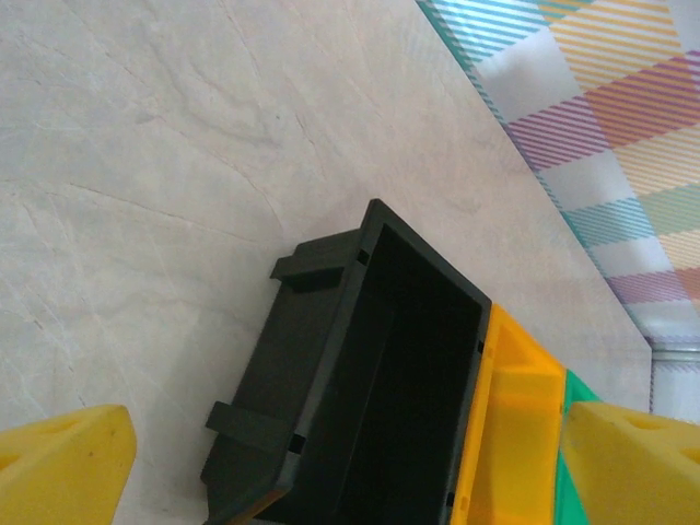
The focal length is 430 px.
[request] How far to go forward till I'm level with the black bin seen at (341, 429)? A rough figure will do.
[reply] ~14 centimetres
